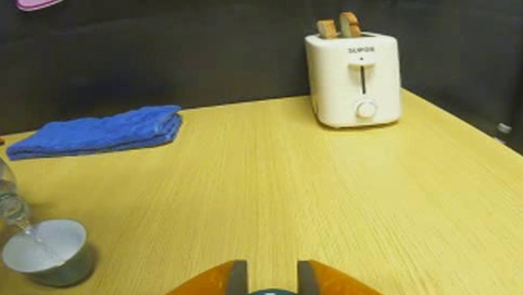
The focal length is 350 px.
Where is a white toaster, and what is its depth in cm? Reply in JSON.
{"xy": [352, 63], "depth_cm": 47.6}
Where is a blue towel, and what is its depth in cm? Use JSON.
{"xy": [145, 126], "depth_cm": 57.2}
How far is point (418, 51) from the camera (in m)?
0.65
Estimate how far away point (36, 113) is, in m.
0.63
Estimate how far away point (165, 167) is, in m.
0.47
